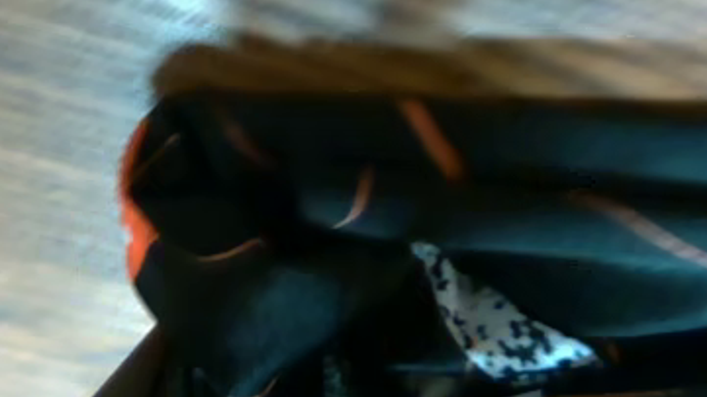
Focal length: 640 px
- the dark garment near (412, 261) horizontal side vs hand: right
